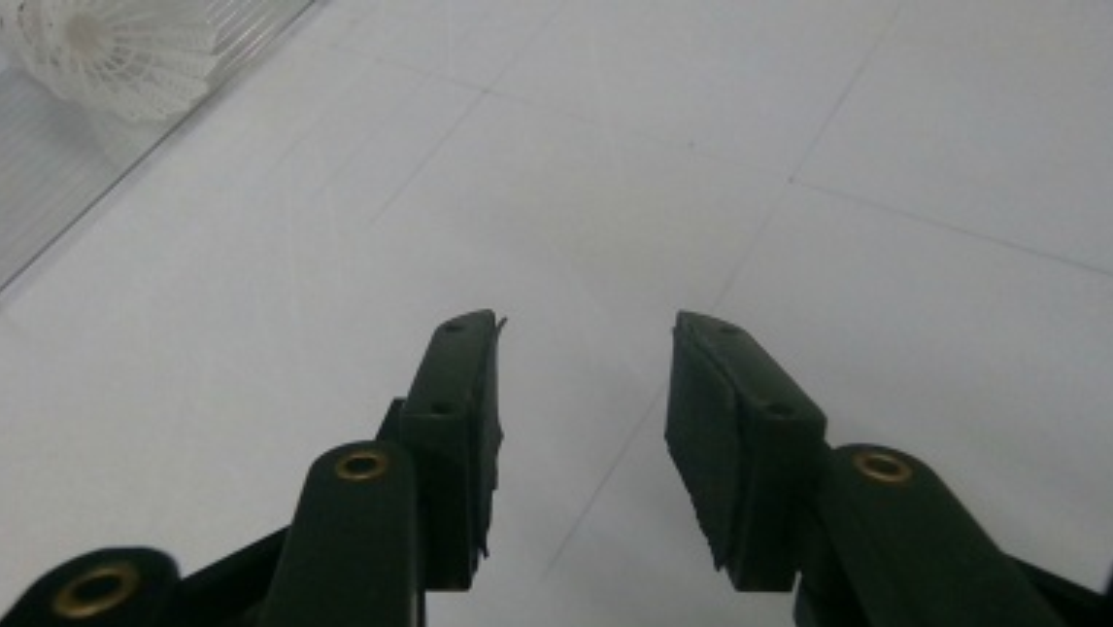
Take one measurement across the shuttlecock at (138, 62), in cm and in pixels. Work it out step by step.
Real span ~ 9.5 cm
Edges: (21, 62), (217, 62)
Apparent span = 217 - 21 = 196 px
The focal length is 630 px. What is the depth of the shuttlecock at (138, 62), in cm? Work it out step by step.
Depth = focal length * real span / apparent span = 630 * 9.5 / 196 = 30.5 cm
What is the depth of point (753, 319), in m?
0.173
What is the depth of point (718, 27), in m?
0.232
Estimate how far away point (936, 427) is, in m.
0.149
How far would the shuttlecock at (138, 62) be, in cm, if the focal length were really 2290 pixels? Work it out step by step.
Depth = focal length * real span / apparent span = 2290 * 9.5 / 196 = 111.0 cm
